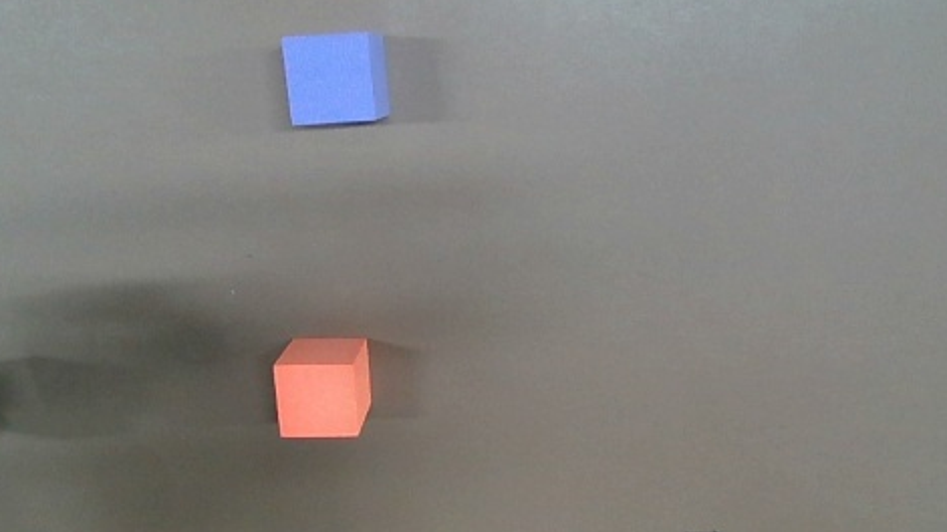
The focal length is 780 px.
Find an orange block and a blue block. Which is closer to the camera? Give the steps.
Orange block: pixel (321, 373), depth ≈ 59.4 cm
Blue block: pixel (337, 85), depth ≈ 53.5 cm
Compare the depths: 53.5 < 59.4
Answer: blue block
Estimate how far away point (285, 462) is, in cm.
67.8
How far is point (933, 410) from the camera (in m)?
0.65
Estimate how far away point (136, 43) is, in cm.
58.9
